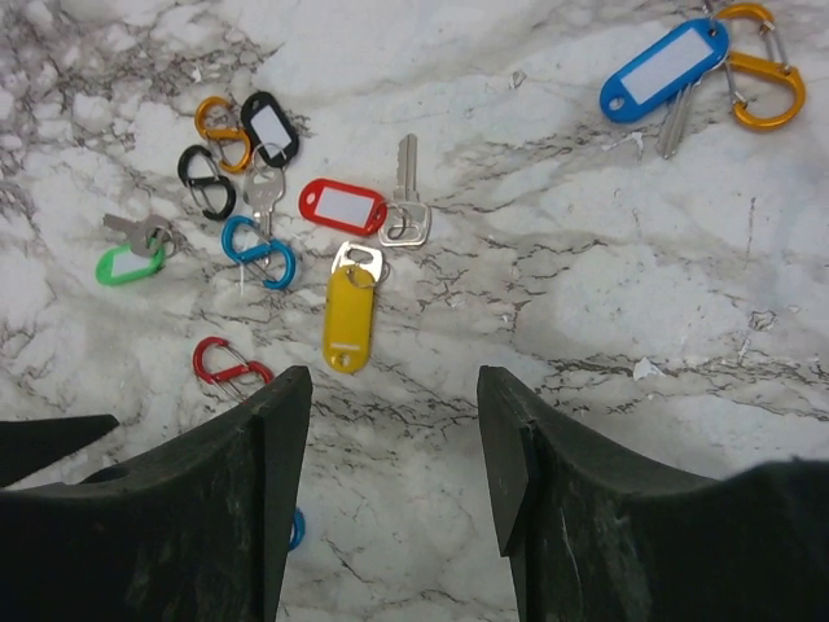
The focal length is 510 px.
Q: If the arm picks up objects in order from the right of the image to the left, which does it grab first, the orange carabiner or the red-tagged key located at column 343, row 206?
1: the red-tagged key
2: the orange carabiner
A: 2
Q: If sunlight bounced off a mirror at the yellow-tagged key located at column 349, row 322 and landed on the blue-tagged key located at column 663, row 71, which way in the frame would the reflected light travel, right or left?
1: left
2: right
A: 2
Q: Reading the image from its top edge downward, does the orange carabiner come after the yellow-tagged key located at column 349, row 322?
1: yes
2: no
A: 2
Q: If objects were handed over in order from the top of the image to the bottom, which of the orange carabiner or the red-tagged key located at column 343, row 206 would be handed over first?
1: the orange carabiner
2: the red-tagged key
A: 1
Q: If the blue-tagged key located at column 663, row 71 tows the red-tagged key located at column 343, row 206 behind it, which way is the pair heading in the image, right or left?
1: right
2: left
A: 1
Q: If the arms must not cross, with one working from the image's left and the other from its right, which object goes to the left arm, the yellow-tagged key located at column 349, row 322 or the orange carabiner?
1: the orange carabiner
2: the yellow-tagged key
A: 2
